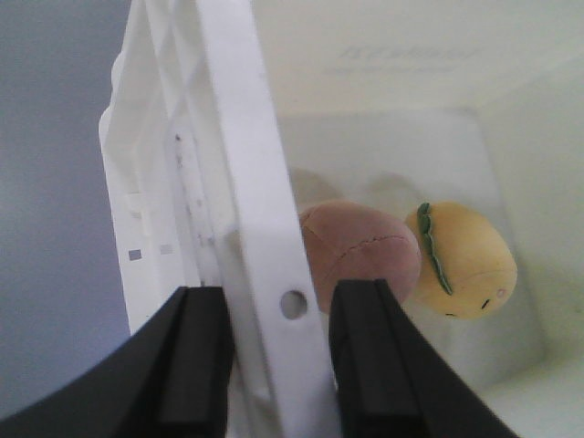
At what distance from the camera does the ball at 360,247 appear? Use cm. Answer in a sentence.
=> The z-distance from the camera to the ball at 360,247 is 26.9 centimeters.
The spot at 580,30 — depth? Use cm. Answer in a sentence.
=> From where the picture was taken, the spot at 580,30 is about 34.0 centimeters away.
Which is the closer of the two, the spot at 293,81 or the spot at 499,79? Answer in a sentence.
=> Between the spot at 499,79 and the spot at 293,81, the nearer to the camera turns out to be the spot at 293,81.
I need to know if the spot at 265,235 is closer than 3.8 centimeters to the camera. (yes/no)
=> No
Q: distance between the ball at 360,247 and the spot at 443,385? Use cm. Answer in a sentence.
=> The spot at 443,385 lies at a distance from the ball at 360,247 of about 19.8 centimeters.
